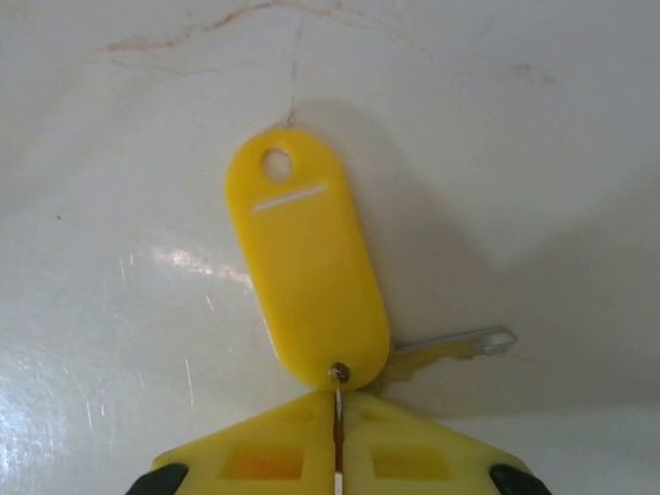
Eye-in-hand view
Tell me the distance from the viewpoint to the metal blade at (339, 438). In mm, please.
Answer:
About 76 mm.
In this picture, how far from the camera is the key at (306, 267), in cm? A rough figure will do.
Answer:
Depth: 8 cm.
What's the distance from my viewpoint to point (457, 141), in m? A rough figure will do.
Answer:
It's about 0.07 m away.
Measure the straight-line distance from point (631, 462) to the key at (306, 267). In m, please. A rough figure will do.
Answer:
They're about 0.07 m apart.
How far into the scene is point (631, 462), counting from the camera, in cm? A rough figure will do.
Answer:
It's roughly 8 cm from the lens.
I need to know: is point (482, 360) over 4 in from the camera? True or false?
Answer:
False.
